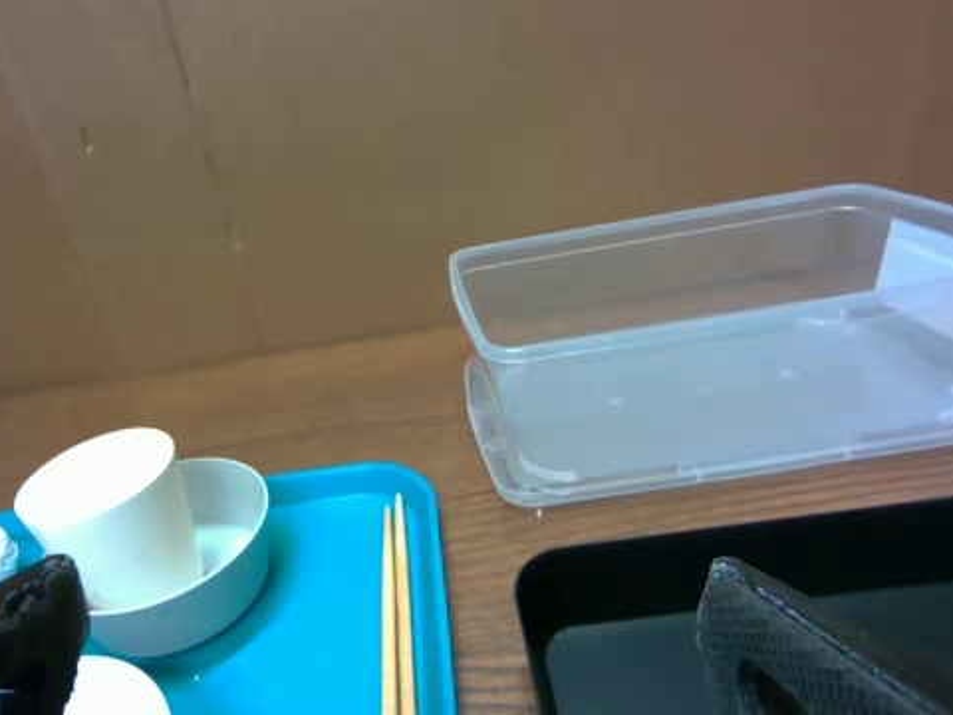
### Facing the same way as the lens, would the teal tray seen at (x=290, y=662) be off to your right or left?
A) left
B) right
A

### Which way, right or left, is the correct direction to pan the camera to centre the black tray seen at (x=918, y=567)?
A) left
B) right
B

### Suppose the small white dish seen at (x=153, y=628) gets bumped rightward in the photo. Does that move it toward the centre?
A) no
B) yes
B

